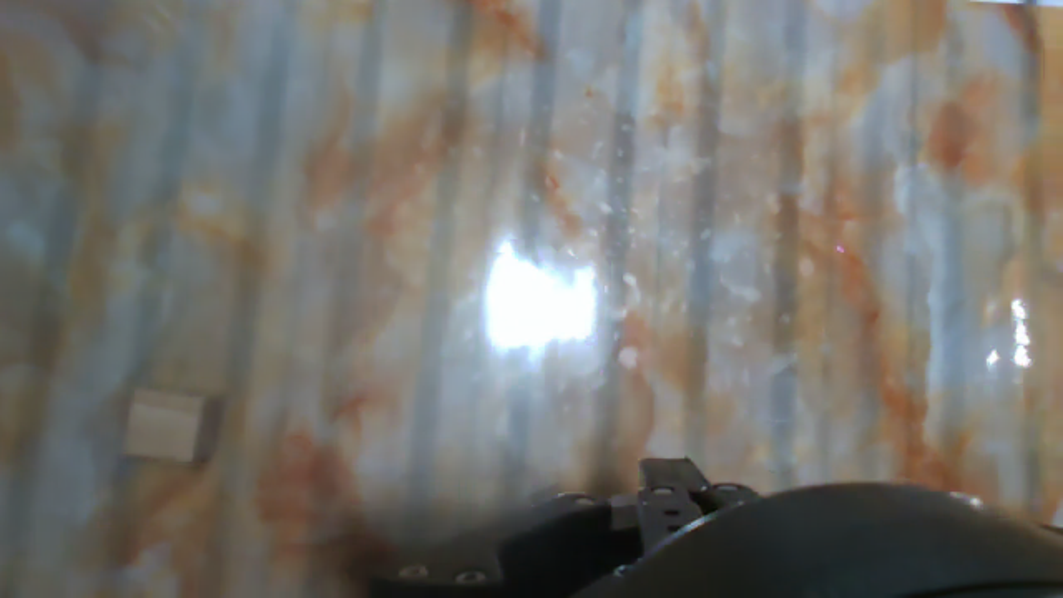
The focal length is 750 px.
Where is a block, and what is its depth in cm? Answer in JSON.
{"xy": [171, 431], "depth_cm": 32.9}
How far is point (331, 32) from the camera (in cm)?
39.0
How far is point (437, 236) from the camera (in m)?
0.380
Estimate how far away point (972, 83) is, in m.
0.419
